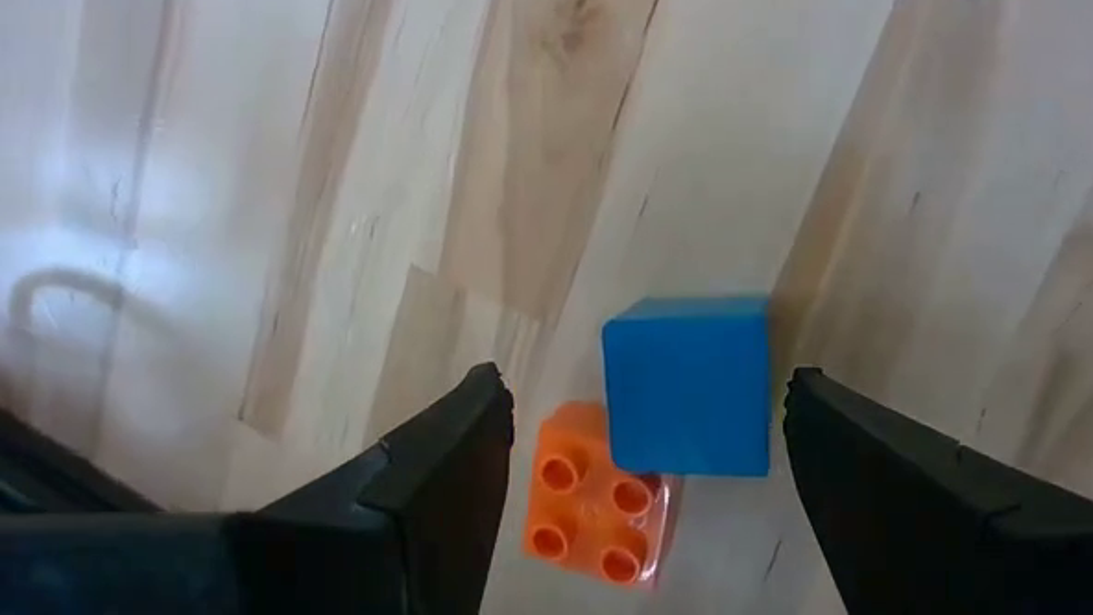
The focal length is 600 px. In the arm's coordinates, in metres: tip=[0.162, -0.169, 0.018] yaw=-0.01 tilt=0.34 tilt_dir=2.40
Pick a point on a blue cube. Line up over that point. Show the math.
Blue cube: pixel (685, 385)
Spot straight below the gripper: (654, 386)
Gap right in the picture ~ 0.006 m
Gap up in the picture ~ 0.000 m
Picture right, in the arm's axes = (cos(yaw), sin(yaw)) = (cos(-0.01), sin(-0.01)) = (1.000, -0.010)
Picture up, in the arm's axes = (-sin(yaw), cos(yaw)) = (0.010, 1.000)
Move = gap right * picture right + gap up * picture up = 0.006 * (1.000, -0.010) + 0.000 * (0.010, 1.000) = (0.006, 0.000) m
Target = tip + move = (0.162, -0.169) + (0.006, 0.000) = (0.168, -0.169) m
Distance to move = sqrt(0.006**2 + 0.000**2) = 0.006 m
Lined up before the move (within 0.02 m)? 0.006 < 0.02, so yes
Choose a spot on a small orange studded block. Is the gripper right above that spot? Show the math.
Small orange studded block: pixel (597, 512)
Spot straight below the gripper: (654, 386)
Gap right in the picture ~ -0.014 m
Gap up in the picture ~ -0.032 m
Picture right, in the arm's axes = (cos(yaw), sin(yaw)) = (cos(-0.01), sin(-0.01)) = (1.000, -0.010)
Picture up, in the arm's axes = (-sin(yaw), cos(yaw)) = (0.010, 1.000)
Move = gap right * picture right + gap up * picture up = -0.014 * (1.000, -0.010) + (-0.032) * (0.010, 1.000) = (-0.014, -0.032) m
Target = tip + move = (0.162, -0.169) + (-0.014, -0.032) = (0.148, -0.201) m
Distance to move = sqrt((-0.014)**2 + (-0.032)**2) = 0.035 m
Lined up (within 0.02 m)? 0.035 >= 0.02, so no
